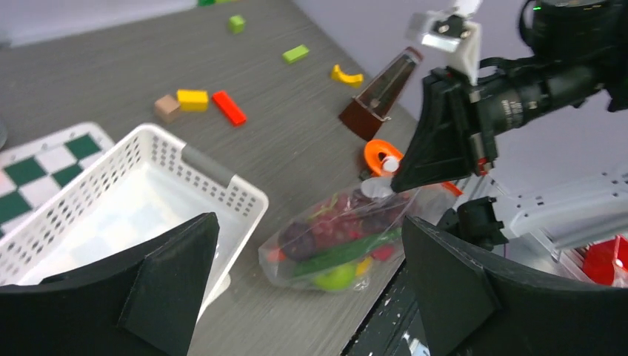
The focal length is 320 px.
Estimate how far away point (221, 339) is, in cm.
42.5
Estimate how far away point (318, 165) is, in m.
0.640
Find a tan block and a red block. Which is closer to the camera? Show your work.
Tan block: at (166, 105), depth ≈ 53.5 cm
Red block: at (221, 99), depth ≈ 60.7 cm
Compare the depths: 53.5 < 60.7
Closer to the camera: tan block
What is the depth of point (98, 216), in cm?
43.5
